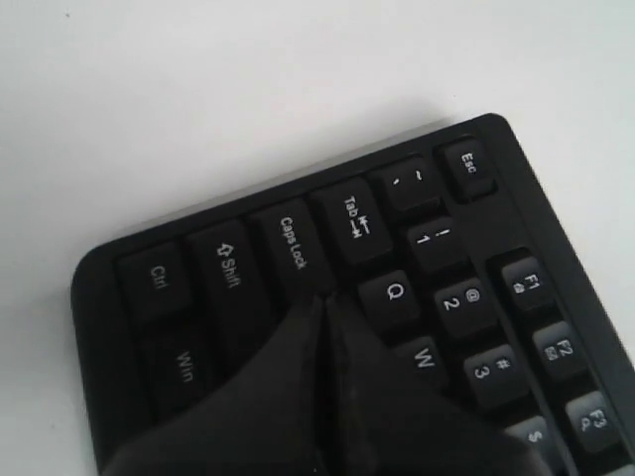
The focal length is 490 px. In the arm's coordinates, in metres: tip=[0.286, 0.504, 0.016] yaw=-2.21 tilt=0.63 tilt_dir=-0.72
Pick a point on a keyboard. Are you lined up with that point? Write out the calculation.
Keyboard: pixel (435, 227)
Where the gripper would land if it went straight down: (314, 354)
Offset right in the image ≈ 0.032 m
Offset up in the image ≈ 0.035 m
Image right, in the arm's axes = (cos(yaw), sin(yaw)) = (cos(-2.21), sin(-2.21)) = (-0.597, -0.803)
Image up, in the arm's axes = (-sin(yaw), cos(yaw)) = (0.803, -0.597)
Move = offset right × image right + offset up × image up = 0.032 × (-0.597, -0.803) + 0.035 × (0.803, -0.597) = (0.009, -0.047) m
New position = tip + move = (0.286, 0.504) + (0.009, -0.047) = (0.295, 0.457) m
Length of the move = √(0.009² + (-0.047)²) = 0.048 m
Lined up (within 0.02 m)? 0.048 ≥ 0.02, so no
